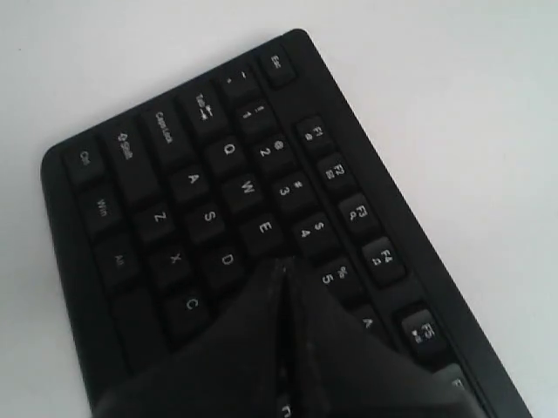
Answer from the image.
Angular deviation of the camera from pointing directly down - 16°
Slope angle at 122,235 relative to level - 4°
